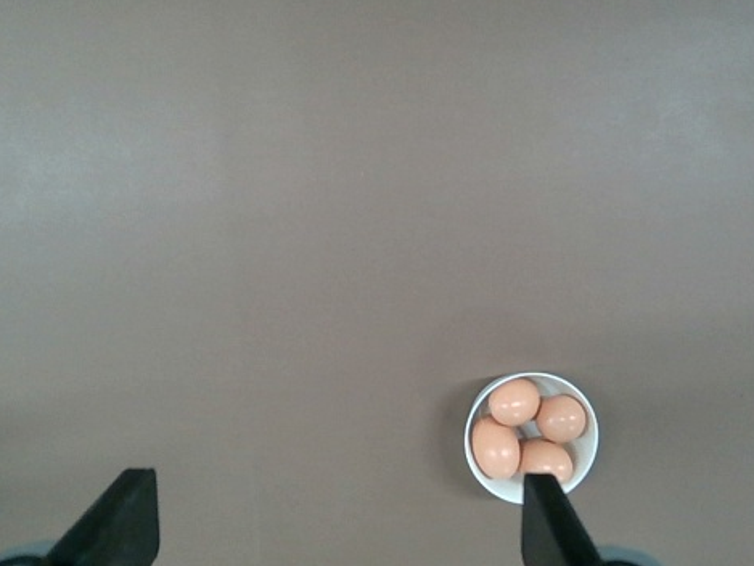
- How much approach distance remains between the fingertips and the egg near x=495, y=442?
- approximately 362 millimetres
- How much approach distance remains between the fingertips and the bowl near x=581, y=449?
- approximately 370 millimetres
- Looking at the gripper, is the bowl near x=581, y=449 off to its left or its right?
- right
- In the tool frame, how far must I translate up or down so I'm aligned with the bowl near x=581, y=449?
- down 153 millimetres
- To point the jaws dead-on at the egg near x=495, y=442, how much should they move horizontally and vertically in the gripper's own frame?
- right 109 millimetres, then down 142 millimetres
